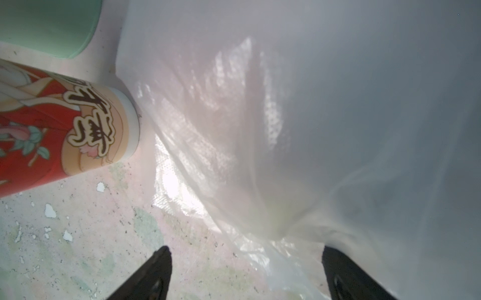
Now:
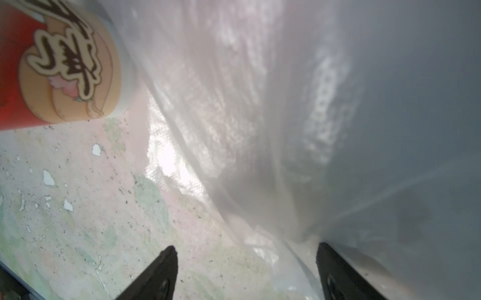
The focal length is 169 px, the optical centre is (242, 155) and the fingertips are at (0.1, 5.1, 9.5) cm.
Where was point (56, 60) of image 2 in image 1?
[86, 134]
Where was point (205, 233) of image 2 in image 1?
[195, 257]
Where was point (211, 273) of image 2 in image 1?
[201, 292]
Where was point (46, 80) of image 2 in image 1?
[77, 149]
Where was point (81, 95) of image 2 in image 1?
[99, 154]
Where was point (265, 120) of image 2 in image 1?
[243, 153]
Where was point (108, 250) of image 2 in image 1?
[105, 277]
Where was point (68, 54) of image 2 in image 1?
[93, 128]
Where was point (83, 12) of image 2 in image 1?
[103, 93]
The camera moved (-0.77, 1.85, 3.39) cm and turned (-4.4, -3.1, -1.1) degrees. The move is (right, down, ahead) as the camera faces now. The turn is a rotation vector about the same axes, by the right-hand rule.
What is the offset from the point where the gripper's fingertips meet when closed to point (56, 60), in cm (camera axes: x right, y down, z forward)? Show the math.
Same point in image 1: (86, 134)
Lens distortion: small
Corrected for the turn = (86, 134) rotated by (4.4, 3.1, 1.1) degrees = (101, 119)
Shift in y = 119 - 60 = 59 px
Pixels from centre = 119 - 155 = -36 px
Depth = (focal length * move down - pixels from centre * move ahead) / shift = (169 * 1.85 - (-36) * 3.39) / 59 = (312.65 - (-122.04)) / 59 = 434.69 / 59 = 7.4 cm
Right of the camera ~ -8.1 cm
Down from the camera ~ -3.9 cm
From the fingertips = (right, down, depth) - fingertips = (-8.1, -3.9, 7.4) - (0.1, 5.1, 9.5) = (-8.2, -9.0, -2.1) cm
Would closing now pinch that exact spot? no
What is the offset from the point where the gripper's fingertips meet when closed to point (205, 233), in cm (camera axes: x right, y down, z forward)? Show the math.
Same point in image 1: (195, 257)
Lens distortion: small
Corrected for the turn = (195, 257) rotated by (4.4, 3.1, 1.1) degrees = (205, 238)
Shift in y = 238 - 233 = 5 px, too small to triangulate
Depth ~ 12.6 cm
Right of the camera ~ -2.8 cm
Down from the camera ~ 5.4 cm
From the fingertips = (right, down, depth) - fingertips = (-2.8, 5.4, 12.6) - (0.1, 5.1, 9.5) = (-2.9, 0.3, 3.1) cm
Would closing now pinch that exact spot? no
